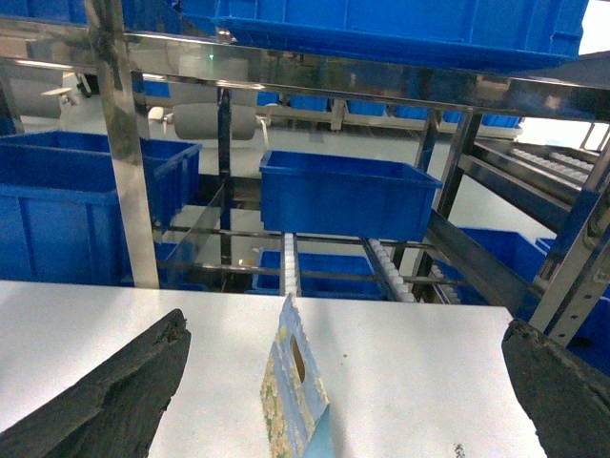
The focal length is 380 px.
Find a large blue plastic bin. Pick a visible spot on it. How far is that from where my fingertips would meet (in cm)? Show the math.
Where the fingertips would meet: pixel (346, 322), depth ≈ 10.1 cm
Large blue plastic bin: pixel (372, 204), depth ≈ 98.8 cm
Forward = object depth - fingertip depth = 98.8 - 10.1 = 88.7 cm
Right of the fingertips ≈ 14.5 cm
Down from the fingertips ≈ -10.4 cm
Straight-line distance = sqrt(forward^2 + right^2 + down^2) = sqrt(88.7^2 + 14.5^2 + (-10.4)^2) = 90.5 cm
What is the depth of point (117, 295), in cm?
55.5
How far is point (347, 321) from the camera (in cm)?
56.3
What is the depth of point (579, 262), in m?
0.598
